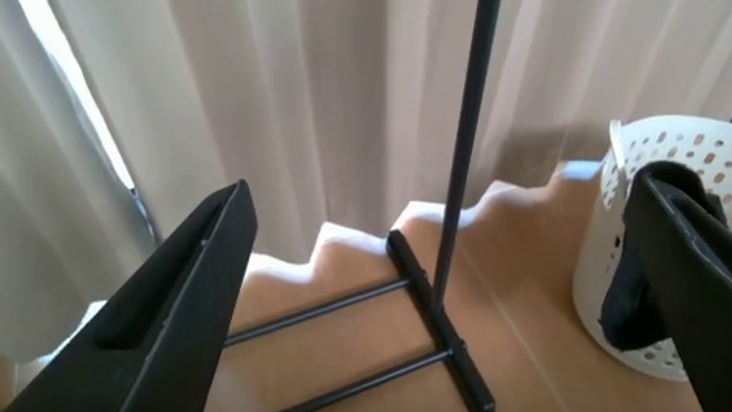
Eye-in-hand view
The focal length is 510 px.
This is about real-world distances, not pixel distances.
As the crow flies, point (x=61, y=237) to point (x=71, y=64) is 32.6 cm.
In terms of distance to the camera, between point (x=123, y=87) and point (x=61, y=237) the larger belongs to point (x=61, y=237).
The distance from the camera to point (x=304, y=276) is 104.6 cm.
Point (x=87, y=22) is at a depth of 58.4 cm.
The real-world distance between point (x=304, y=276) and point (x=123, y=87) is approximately 52.1 cm.
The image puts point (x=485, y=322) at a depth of 96.3 cm.
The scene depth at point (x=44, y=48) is 60.5 cm.
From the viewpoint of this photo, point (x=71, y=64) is 62.4 cm away.
